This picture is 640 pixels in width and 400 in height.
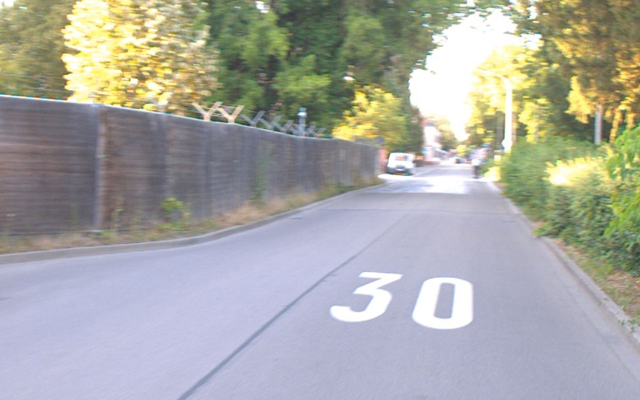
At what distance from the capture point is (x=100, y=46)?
83.6ft

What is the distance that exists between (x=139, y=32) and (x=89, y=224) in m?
10.8

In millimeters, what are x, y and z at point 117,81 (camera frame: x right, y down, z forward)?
(-5126, -2855, 24862)

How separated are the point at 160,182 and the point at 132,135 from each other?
136 cm

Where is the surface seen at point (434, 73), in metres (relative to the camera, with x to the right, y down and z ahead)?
(4.97, -5.30, 43.91)

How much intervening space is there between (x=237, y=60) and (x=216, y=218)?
25.6 m

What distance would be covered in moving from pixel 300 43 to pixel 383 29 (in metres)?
3.62

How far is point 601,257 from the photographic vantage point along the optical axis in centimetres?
1390

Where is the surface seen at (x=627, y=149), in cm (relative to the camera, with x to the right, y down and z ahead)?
(303, -48, 1011)

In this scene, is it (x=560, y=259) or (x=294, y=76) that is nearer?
(x=560, y=259)

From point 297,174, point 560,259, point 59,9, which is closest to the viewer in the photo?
point 560,259

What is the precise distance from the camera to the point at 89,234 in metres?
16.4

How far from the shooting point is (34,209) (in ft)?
51.0

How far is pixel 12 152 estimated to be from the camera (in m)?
15.1

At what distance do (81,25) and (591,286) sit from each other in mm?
16993

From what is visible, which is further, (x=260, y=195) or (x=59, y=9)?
(x=59, y=9)

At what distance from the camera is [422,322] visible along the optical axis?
9.66 metres

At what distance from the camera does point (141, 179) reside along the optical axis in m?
17.8

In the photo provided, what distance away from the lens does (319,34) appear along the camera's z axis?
4140 centimetres

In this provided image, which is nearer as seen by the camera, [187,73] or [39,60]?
[187,73]

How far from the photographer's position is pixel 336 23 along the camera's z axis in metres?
41.9

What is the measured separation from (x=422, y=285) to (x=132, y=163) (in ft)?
23.4

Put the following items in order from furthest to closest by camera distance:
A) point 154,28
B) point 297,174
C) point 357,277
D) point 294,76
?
point 294,76 → point 297,174 → point 154,28 → point 357,277
